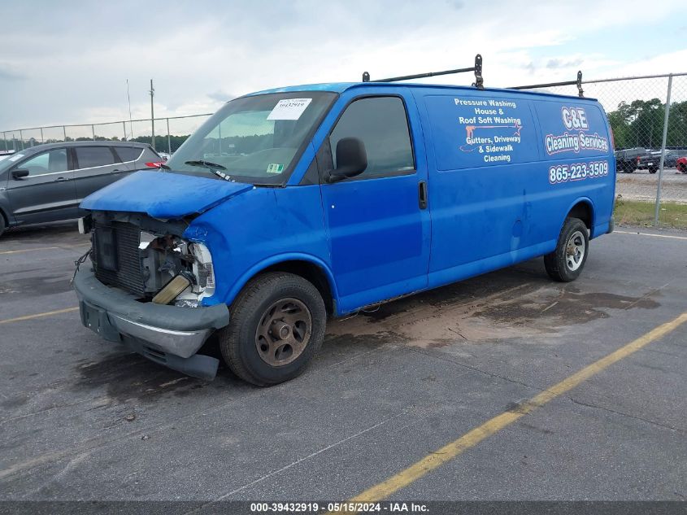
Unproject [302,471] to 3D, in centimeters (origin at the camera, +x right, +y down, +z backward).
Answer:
(-21, 113, -304)

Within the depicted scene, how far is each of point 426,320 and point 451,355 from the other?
950 millimetres

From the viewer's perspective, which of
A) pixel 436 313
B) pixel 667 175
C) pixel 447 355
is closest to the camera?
pixel 447 355

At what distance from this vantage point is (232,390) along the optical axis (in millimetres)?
4078

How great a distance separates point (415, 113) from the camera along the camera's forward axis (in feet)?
16.0

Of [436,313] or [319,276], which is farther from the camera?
[436,313]

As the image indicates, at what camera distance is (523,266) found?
803cm

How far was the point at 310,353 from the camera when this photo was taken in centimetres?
427

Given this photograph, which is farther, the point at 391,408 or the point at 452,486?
the point at 391,408

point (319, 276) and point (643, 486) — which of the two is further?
point (319, 276)

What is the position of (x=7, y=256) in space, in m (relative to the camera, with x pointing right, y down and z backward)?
(-5.38, -0.01, -9.26)

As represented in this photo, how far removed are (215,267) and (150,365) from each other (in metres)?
1.37

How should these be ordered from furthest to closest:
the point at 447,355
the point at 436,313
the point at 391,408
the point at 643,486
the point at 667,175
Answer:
the point at 667,175 → the point at 436,313 → the point at 447,355 → the point at 391,408 → the point at 643,486

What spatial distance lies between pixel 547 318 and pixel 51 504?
14.8ft

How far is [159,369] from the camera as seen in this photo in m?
4.45

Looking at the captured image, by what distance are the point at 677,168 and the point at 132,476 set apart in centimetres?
3202

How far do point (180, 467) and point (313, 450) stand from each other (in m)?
0.73

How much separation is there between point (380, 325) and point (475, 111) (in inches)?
87.1

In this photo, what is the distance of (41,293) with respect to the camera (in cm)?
689

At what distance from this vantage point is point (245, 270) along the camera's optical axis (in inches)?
149

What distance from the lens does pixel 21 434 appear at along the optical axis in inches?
138

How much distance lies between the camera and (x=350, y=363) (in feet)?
14.9

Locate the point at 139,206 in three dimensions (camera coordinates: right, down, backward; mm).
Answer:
(-1340, -336, -3797)
